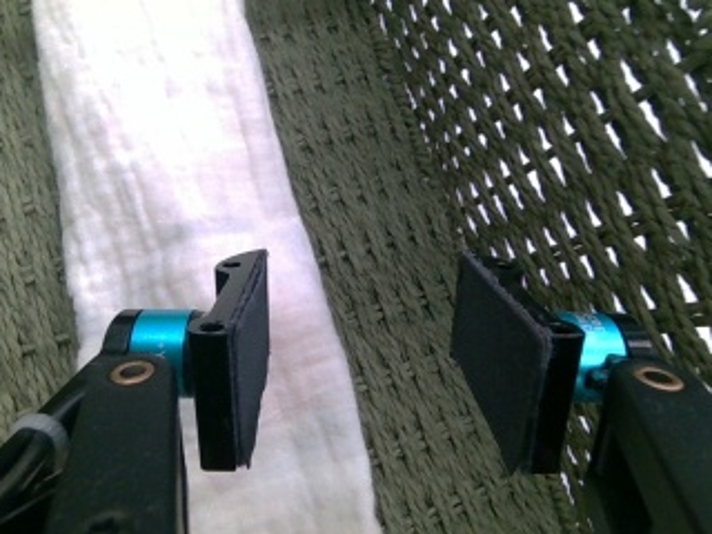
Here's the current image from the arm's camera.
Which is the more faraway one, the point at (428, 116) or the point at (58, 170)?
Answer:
point at (428, 116)
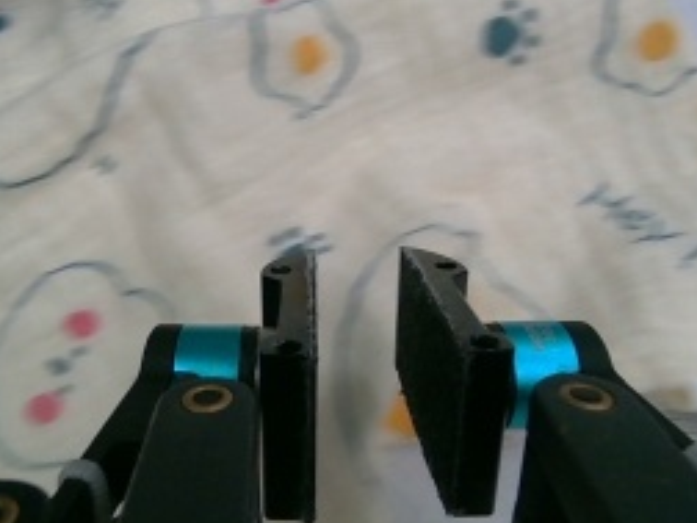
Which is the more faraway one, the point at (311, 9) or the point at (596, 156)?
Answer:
point at (311, 9)
